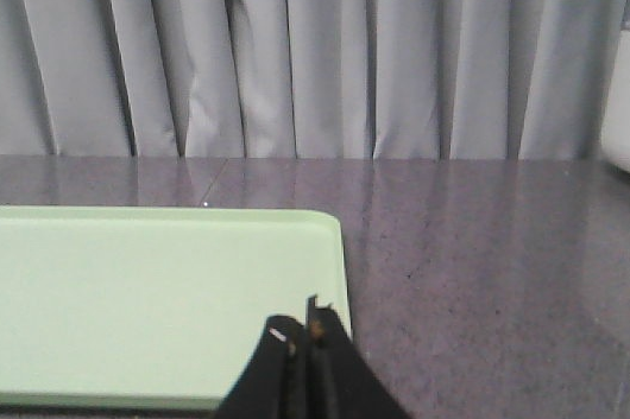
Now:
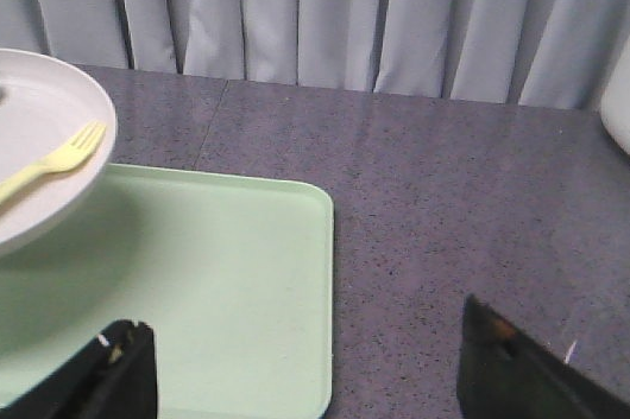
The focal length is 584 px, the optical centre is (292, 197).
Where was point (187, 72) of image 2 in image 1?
[188, 155]
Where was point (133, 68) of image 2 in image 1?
[136, 155]
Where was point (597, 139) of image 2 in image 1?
[605, 179]
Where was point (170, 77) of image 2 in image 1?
[172, 160]
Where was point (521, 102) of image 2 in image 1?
[521, 157]
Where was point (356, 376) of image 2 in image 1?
[381, 357]
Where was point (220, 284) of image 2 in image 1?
[223, 289]
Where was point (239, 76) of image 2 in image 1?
[239, 154]
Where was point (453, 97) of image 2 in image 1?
[453, 157]
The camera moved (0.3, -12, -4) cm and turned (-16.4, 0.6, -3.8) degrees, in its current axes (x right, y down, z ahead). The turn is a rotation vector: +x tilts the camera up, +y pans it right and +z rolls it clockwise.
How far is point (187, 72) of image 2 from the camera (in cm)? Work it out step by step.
In image 1: (188, 155)
Lens distortion: small
Without the rotation = (188, 155) rotated by (16.4, -0.6, 3.8) degrees = (184, -29)
Parallax in y = -29 - 72 = -101 px
Pixels from centre = -29 - 197 = -226 px
Depth = (focal length * move down - pixels from centre * move ahead) / parallax = (584 * (-12) - (-226) * (-4)) / (-101) = (-7008 - 904) / (-101) = -7912 / (-101) = 78.3 cm
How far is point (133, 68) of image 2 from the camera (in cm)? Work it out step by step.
In image 1: (136, 155)
Lens distortion: small
Without the rotation = (136, 155) rotated by (16.4, -0.6, 3.8) degrees = (128, -33)
Parallax in y = -33 - 68 = -101 px
Pixels from centre = -33 - 197 = -230 px
Depth = (focal length * move down - pixels from centre * move ahead) / parallax = (584 * (-12) - (-230) * (-4)) / (-101) = (-7008 - 920) / (-101) = -7928 / (-101) = 78.5 cm
